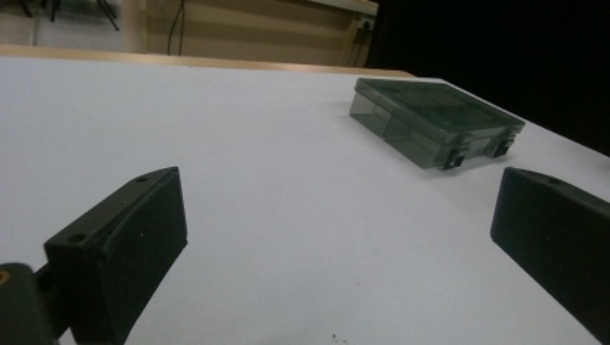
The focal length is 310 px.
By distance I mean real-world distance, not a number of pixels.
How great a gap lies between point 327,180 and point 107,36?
2.868 m

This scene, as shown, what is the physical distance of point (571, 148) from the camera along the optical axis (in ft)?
1.719

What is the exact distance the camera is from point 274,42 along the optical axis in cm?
172.1

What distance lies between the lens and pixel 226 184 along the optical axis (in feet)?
0.742

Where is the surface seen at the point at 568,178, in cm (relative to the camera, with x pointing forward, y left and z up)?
(41.5, -35.4, -0.9)

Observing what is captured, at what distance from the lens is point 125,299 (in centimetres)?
6.3

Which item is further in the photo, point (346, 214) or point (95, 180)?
point (346, 214)

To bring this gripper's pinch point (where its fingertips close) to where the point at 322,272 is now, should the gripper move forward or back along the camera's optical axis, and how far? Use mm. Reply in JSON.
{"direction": "forward", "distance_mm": 71}

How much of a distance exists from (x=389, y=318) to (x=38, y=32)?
296.3cm

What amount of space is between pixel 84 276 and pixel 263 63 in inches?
21.70

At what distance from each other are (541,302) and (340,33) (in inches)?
76.81

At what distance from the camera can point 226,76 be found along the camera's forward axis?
0.405 m

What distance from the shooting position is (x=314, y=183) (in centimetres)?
25.7

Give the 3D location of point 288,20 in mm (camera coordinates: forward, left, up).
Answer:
(1690, 90, 825)

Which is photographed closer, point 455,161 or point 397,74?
point 455,161

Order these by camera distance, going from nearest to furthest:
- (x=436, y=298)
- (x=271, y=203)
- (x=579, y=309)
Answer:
(x=579, y=309), (x=436, y=298), (x=271, y=203)

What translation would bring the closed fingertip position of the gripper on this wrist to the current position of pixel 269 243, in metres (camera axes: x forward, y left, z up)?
(0.079, 0.031, -0.041)

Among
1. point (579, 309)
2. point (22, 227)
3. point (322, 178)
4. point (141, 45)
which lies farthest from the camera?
point (141, 45)

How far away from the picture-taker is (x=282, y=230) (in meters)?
0.202

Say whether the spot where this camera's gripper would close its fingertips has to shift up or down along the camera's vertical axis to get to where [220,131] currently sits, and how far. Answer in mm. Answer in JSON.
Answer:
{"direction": "up", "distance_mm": 40}

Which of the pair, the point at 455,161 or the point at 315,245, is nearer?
the point at 315,245

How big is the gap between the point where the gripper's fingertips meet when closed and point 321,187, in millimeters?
143

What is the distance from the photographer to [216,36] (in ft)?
5.073

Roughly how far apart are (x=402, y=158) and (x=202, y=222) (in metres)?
0.226

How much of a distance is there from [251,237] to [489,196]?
0.256 m

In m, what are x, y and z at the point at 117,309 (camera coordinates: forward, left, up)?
(0.060, 0.037, -0.027)

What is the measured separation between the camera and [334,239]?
208 mm
